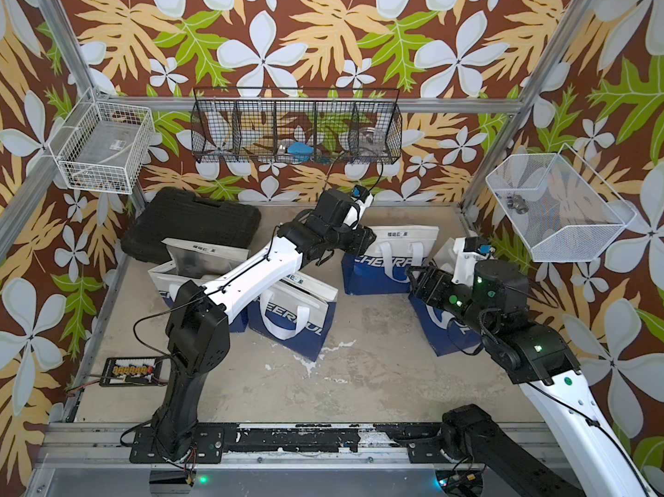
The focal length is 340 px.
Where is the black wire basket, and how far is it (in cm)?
(246, 125), 99.7 cm
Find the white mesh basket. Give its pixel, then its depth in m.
(559, 210), 0.835 m
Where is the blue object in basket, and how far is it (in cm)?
(299, 150), 96.6 cm
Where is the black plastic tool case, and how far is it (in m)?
(172, 214), 1.122 m
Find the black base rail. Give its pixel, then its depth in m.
(385, 442), 0.773 m
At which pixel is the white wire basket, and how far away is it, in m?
(102, 146), 0.864 m
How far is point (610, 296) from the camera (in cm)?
70.1
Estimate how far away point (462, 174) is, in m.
1.174
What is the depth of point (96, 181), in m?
0.800
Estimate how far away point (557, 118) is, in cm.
85.5
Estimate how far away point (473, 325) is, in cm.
55.0
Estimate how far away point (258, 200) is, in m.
1.277
